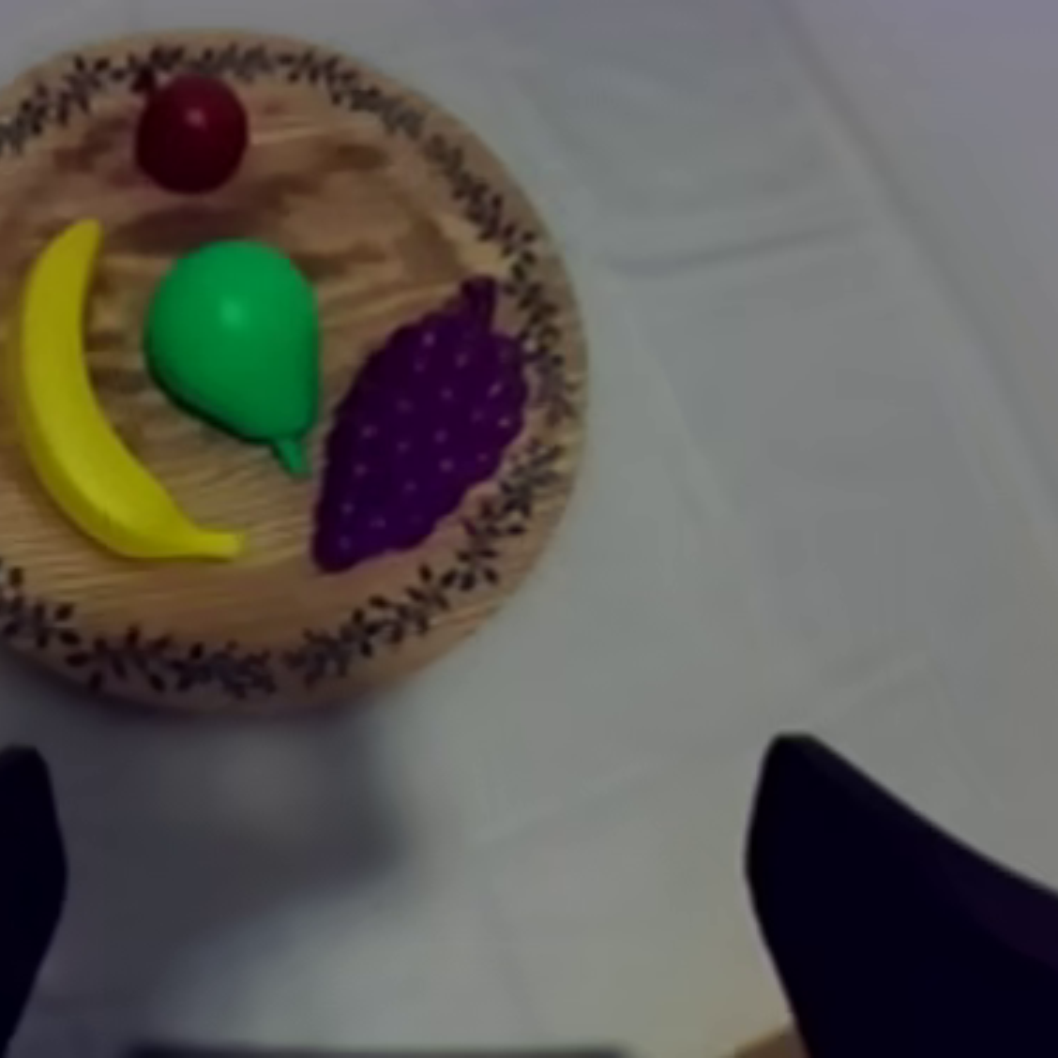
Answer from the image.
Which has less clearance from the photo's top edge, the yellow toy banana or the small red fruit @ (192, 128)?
The small red fruit.
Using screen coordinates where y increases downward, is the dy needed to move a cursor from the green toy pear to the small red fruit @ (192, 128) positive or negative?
Negative.
